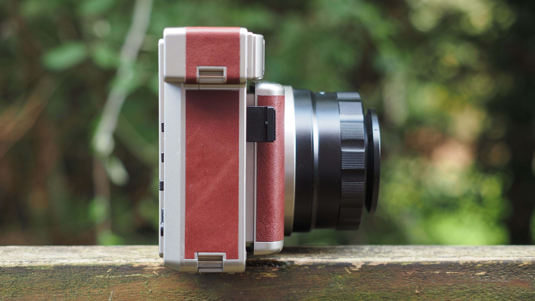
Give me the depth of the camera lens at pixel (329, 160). 29.6 centimetres.
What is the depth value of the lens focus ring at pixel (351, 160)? 29.4 centimetres.
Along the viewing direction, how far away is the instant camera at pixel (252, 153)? 28.0 centimetres.
